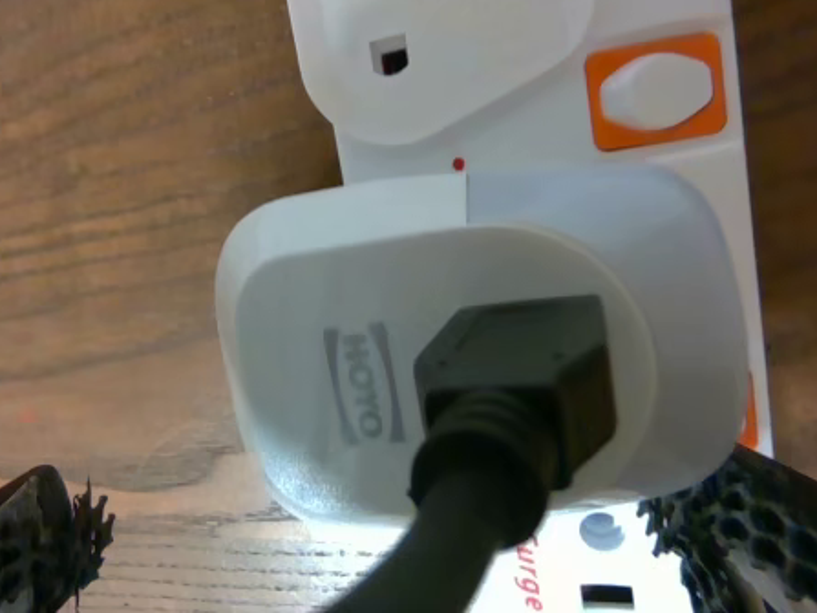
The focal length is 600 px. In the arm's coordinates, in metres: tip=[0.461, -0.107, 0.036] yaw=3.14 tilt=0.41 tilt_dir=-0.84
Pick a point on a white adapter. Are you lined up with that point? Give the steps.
White adapter: at (355, 264)
Going straight down, the gripper lands at: (346, 498)
Error right in the image ≈ 0.005 m
Error up in the image ≈ 0.039 m
Image right, in the arm's axes = (cos(yaw), sin(yaw)) = (cos(3.14), sin(3.14)) = (-1.000, 0.002)
Image up, in the arm's axes = (-sin(yaw), cos(yaw)) = (-0.002, -1.000)
Move = error right · image right + error up · image up = 0.005 · (-1.000, 0.002) + 0.039 · (-0.002, -1.000) = (-0.005, -0.039) m
Goal = tip + move = (0.461, -0.107) + (-0.005, -0.039) = (0.456, -0.146) m
Distance to move = √((-0.005)² + (-0.039)²) = 0.039 m
Lined up (within 0.02 m)? 0.039 ≥ 0.02, so no
